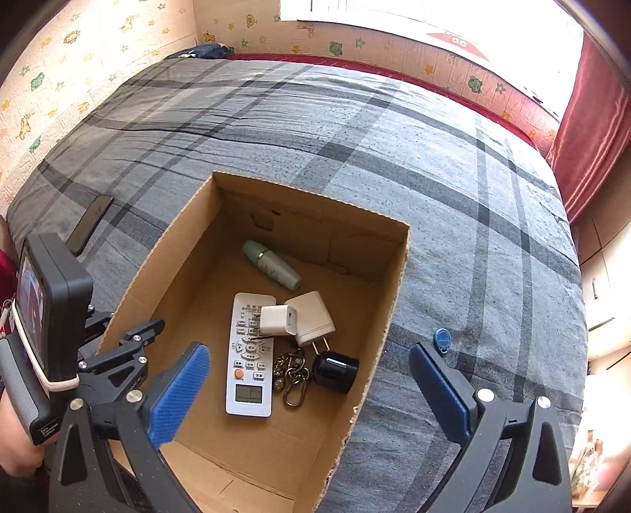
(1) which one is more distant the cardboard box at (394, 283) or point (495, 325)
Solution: point (495, 325)
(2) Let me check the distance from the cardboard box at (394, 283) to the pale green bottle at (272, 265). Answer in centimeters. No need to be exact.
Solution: 15 centimeters
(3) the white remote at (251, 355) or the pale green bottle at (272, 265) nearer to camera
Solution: the white remote
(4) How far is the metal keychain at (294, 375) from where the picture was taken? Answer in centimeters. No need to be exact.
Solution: 24 centimeters
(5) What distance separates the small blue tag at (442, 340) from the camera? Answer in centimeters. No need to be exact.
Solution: 27 centimeters
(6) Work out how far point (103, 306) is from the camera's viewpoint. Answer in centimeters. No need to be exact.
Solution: 27 centimeters
